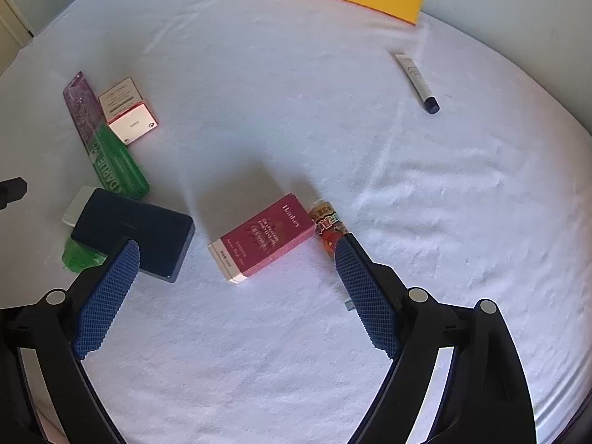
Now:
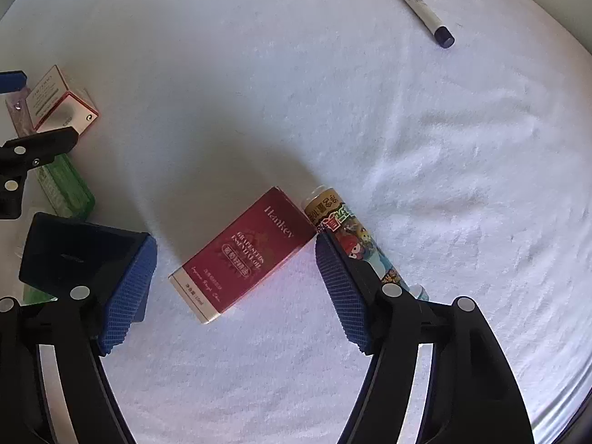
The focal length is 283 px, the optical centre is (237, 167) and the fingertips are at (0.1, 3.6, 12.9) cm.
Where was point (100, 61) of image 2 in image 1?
[162, 82]
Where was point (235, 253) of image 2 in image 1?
[259, 232]
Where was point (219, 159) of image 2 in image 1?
[252, 173]
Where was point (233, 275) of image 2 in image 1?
[256, 247]
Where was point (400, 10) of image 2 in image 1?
[402, 80]
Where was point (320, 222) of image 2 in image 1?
[319, 222]
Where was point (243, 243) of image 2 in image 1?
[266, 226]
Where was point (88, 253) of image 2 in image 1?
[141, 223]
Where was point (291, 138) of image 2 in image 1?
[305, 166]
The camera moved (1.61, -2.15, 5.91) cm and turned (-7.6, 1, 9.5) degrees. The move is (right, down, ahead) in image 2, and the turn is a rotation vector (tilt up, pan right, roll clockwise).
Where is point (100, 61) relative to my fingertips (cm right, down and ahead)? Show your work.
Match in image 1: (162, 82)
Lens distortion: too large to triangulate
Depth ≈ 21.1 cm
Right of the camera ≈ -11.8 cm
Down from the camera ≈ -9.2 cm
Offset = (right, down, depth) - fingertips = (-11.8, -9.2, 21.1) - (0.1, 3.6, 12.9) = (-11.9, -12.8, 8.2) cm
Between the fingers? no
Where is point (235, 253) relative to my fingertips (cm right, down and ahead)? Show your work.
Match in image 1: (259, 232)
Lens distortion: small
With the camera's turn undone = (259, 232) rotated by (7.6, -1, -9.5) degrees = (261, 190)
Parallax in y = 190 - 253 = -63 px
Pixels from centre = 190 - 167 = 23 px
Depth = (focal length · move down - pixels from centre · move ahead) / parallax = (283 · (-2.15) - 23 · 5.91) / (-63) = (-608.45 - 135.93) / (-63) = -744.38 / (-63) = 11.8 cm
Right of the camera = (x - centre x) · depth / focal length = (235 - 237) · 11.8 / 283 = -0.1 cm
Down from the camera = (y - centre y) · depth / focal length = (253 - 167) · 11.8 / 283 = 3.6 cm
Offset = (right, down, depth) - fingertips = (-0.1, 3.6, 11.8) - (0.1, 3.6, 12.9) = (-0.2, 0.0, -1.1) cm
Between the fingers? yes
